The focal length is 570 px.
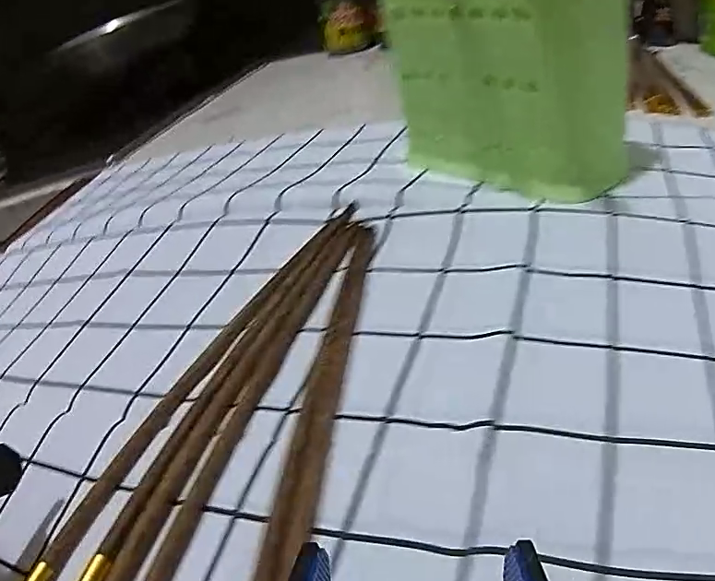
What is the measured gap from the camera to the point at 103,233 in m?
0.410

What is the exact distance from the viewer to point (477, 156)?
0.335 meters

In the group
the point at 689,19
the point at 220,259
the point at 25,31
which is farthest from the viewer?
the point at 25,31

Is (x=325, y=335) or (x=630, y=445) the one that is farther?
(x=325, y=335)

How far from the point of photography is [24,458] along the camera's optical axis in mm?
223

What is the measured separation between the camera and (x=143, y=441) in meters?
0.212

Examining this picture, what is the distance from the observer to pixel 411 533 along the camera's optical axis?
155 mm

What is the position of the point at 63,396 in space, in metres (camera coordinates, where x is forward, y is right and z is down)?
(0.254, -0.148, 0.045)

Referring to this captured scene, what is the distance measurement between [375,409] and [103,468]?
114 millimetres

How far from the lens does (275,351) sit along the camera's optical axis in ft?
0.788

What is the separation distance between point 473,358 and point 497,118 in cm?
16.1

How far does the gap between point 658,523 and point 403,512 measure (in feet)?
0.255

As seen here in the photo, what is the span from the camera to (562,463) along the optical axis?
16.3cm

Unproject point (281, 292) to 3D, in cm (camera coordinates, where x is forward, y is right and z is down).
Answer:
(27.5, -3.6, 0.1)

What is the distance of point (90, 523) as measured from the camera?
18.4 centimetres

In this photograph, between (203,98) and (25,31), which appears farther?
(25,31)

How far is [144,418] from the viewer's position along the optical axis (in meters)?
0.227

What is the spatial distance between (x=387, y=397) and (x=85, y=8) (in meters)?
1.075

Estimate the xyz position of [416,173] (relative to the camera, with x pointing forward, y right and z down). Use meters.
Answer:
(0.368, 0.037, -0.078)

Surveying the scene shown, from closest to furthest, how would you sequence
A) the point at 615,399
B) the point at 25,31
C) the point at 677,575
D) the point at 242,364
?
the point at 677,575 < the point at 615,399 < the point at 242,364 < the point at 25,31

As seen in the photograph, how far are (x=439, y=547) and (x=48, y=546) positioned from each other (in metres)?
0.151

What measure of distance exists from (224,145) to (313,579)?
48.9 cm

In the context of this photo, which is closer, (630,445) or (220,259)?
(630,445)
